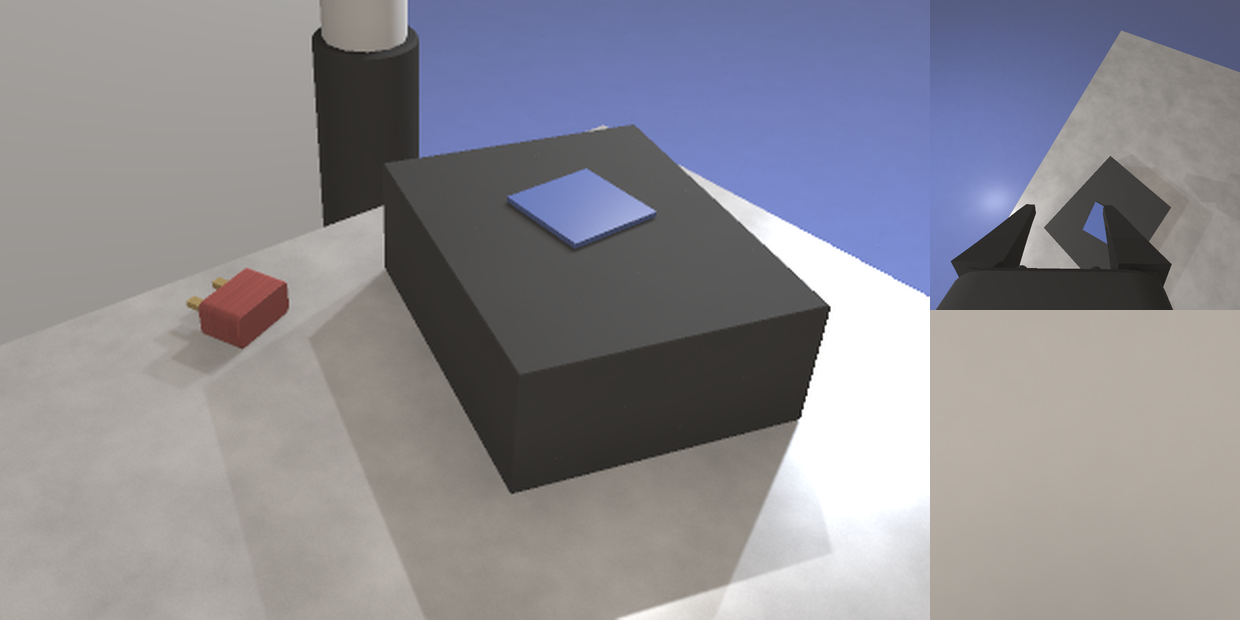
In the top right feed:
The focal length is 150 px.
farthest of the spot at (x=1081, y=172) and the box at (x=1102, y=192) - the spot at (x=1081, y=172)
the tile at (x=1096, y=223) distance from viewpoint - 0.3 m
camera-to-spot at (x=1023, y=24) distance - 2.0 m
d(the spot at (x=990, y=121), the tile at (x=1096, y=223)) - 1.6 m
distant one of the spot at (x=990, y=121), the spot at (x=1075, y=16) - the spot at (x=1075, y=16)
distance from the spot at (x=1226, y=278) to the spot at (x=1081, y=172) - 0.4 m
